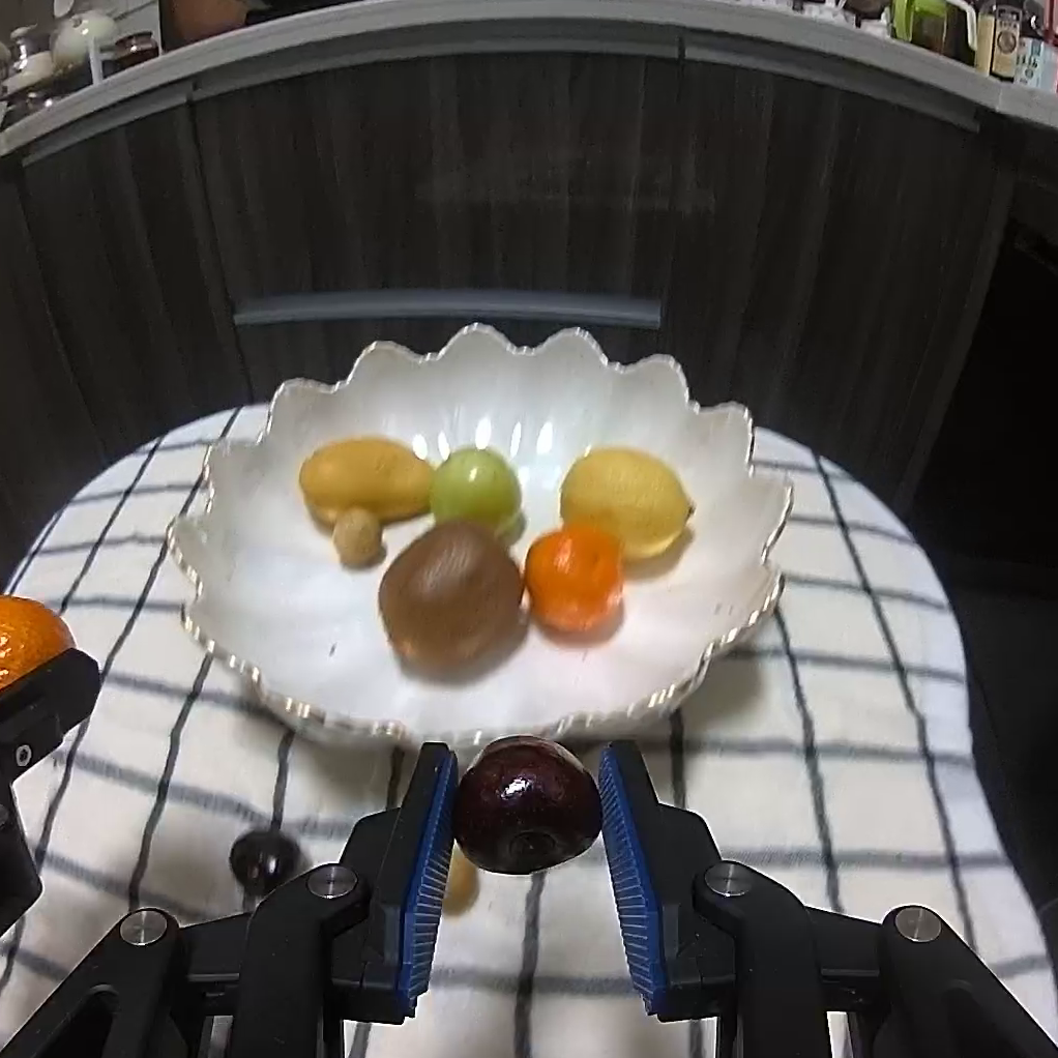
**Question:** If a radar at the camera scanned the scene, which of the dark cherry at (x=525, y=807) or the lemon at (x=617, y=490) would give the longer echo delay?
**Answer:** the lemon

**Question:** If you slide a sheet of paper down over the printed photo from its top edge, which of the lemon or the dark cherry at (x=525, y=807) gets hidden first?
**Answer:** the lemon

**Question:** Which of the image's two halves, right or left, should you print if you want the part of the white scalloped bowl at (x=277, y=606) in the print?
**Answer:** left

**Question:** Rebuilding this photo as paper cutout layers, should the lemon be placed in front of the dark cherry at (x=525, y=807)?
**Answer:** no

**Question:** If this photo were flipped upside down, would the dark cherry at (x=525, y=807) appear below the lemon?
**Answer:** no

